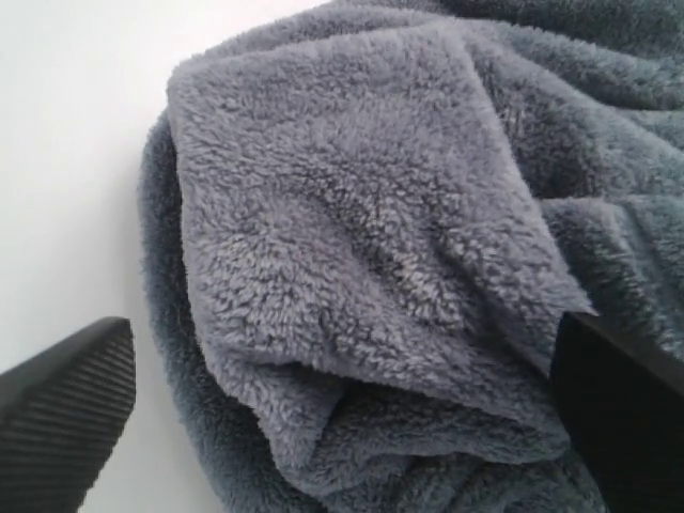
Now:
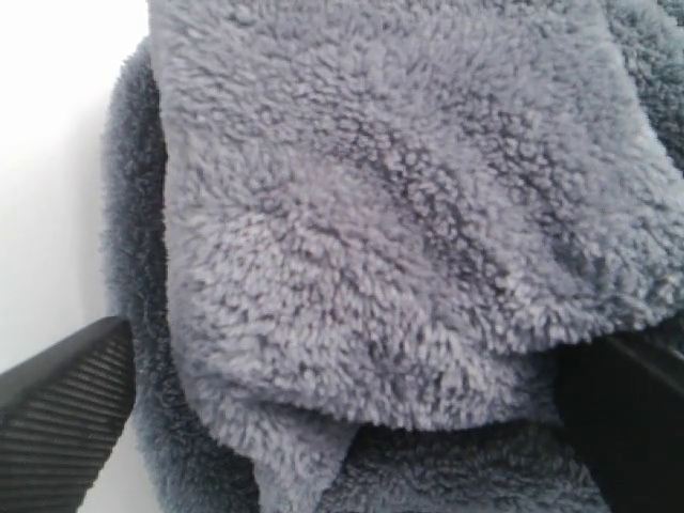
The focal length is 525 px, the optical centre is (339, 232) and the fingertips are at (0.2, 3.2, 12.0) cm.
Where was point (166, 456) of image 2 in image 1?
[201, 424]
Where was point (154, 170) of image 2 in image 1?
[176, 210]
